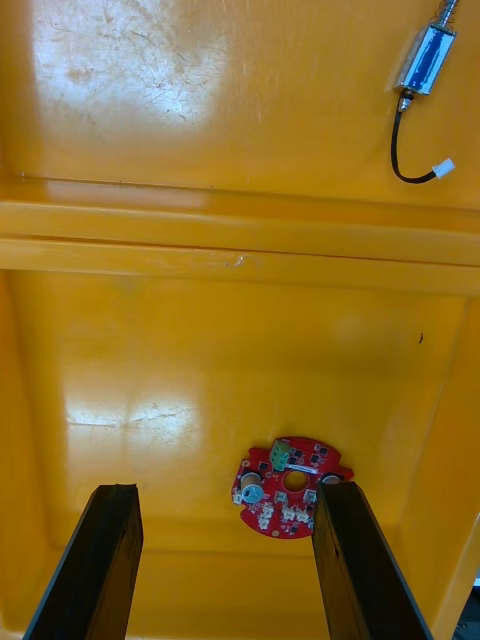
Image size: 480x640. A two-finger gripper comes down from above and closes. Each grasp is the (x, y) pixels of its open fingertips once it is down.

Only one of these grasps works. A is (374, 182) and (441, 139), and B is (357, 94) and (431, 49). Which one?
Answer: A

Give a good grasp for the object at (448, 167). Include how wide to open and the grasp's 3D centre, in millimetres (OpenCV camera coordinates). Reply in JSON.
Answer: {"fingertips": [[382, 161], [444, 157]], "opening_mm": 33, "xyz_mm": [98, -81, 209]}

